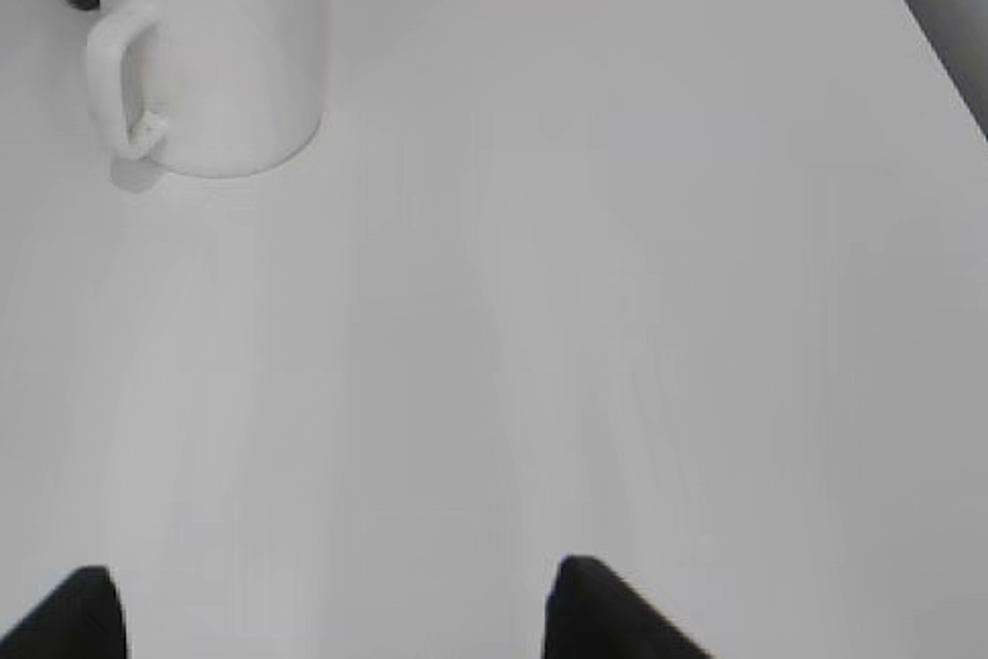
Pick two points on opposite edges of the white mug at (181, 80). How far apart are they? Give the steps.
Physical size ≈ 9.2 cm
Endpoints: (88, 80), (324, 80)
Apparent size = 324 − 88 = 236 px
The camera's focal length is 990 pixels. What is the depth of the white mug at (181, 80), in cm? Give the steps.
Depth = focal length × physical size / apparent size = 990 × 9.2 / 236 = 38.6 cm
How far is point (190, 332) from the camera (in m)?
0.354
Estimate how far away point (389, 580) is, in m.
0.300
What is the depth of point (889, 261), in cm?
38.0
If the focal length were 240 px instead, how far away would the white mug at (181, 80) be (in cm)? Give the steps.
Depth = focal length × physical size / apparent size = 240 × 9.2 / 236 = 9.4 cm
